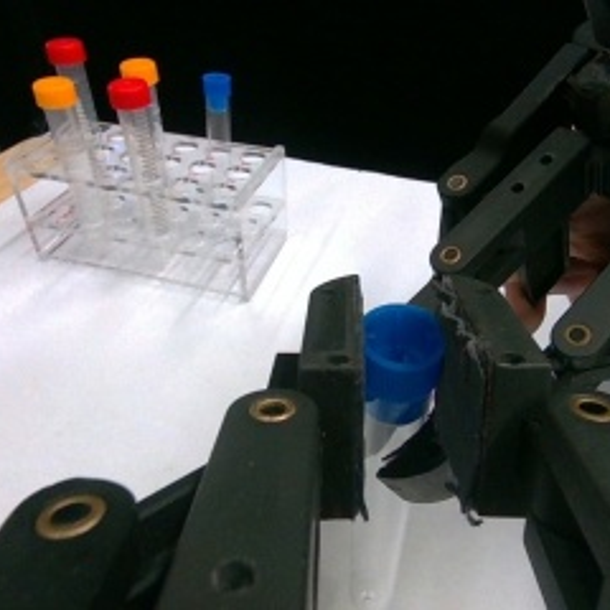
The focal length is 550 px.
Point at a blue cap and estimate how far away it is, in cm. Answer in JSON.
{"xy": [402, 329], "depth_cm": 9.4}
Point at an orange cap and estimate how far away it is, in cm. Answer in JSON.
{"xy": [54, 87], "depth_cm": 30.3}
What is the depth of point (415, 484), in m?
0.109
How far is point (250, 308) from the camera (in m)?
0.351
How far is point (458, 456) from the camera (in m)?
0.084
